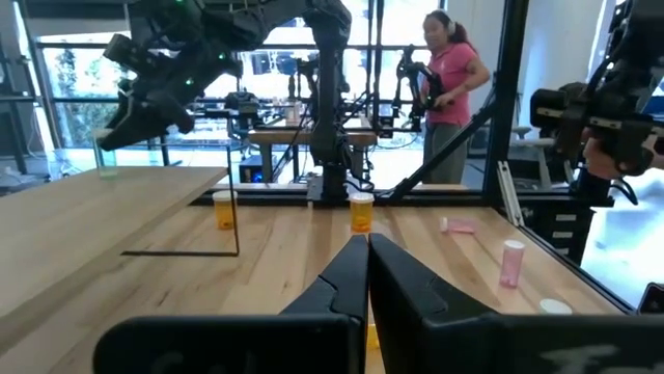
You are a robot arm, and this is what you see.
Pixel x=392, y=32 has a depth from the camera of 358.1 centimeters.
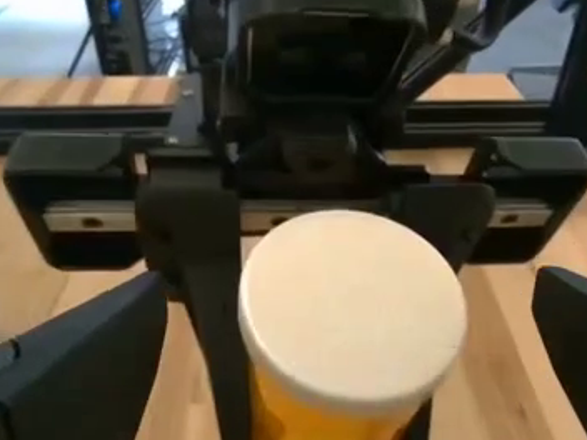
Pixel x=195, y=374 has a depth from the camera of 36.1 centimeters.
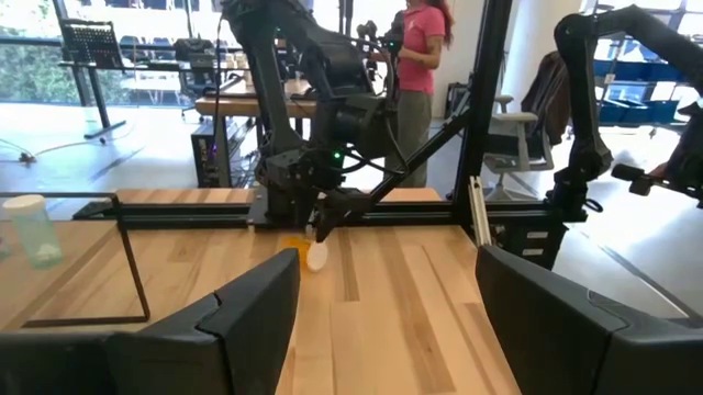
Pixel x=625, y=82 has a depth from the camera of 359.9 centimeters.
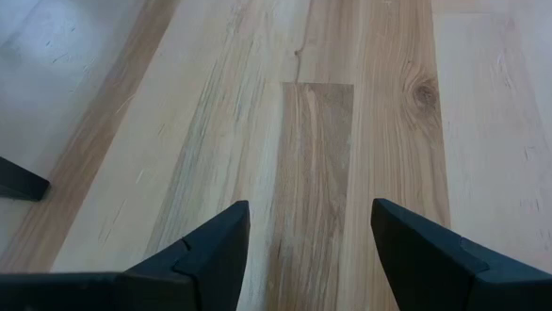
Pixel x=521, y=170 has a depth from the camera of 13.1 centimeters.
